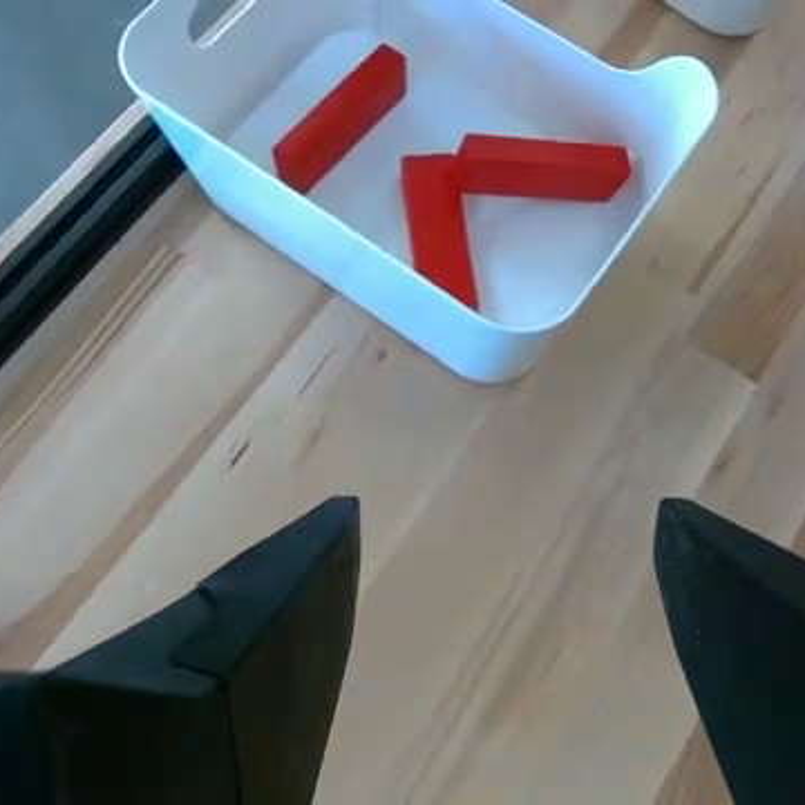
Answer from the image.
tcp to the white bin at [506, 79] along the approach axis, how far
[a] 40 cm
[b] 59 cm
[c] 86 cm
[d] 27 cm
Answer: [d]
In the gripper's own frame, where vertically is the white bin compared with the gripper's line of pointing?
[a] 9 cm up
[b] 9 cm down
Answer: [a]
